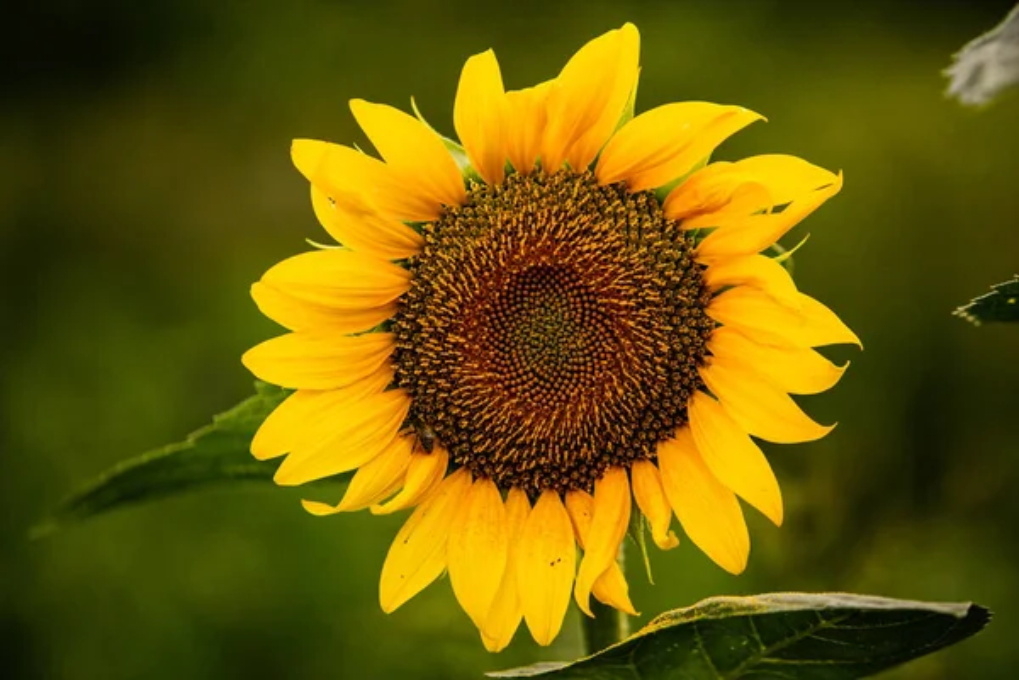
Q1. Could you tell me the width of the sunflower seen at (546, 335)?
A1. I'd say 187 millimetres.

Q2. Does the dark brown center disc seen at (551, 330) measure less than 68 millimetres from side to side?
A2. no

Q3. Looking at this picture, how long is the yellow petal seen at (743, 189)?
A3. Estimated 52 millimetres.

Q4. How far is the yellow petal seen at (743, 189) from where the picture was taken?
A4. 571 millimetres from the camera.

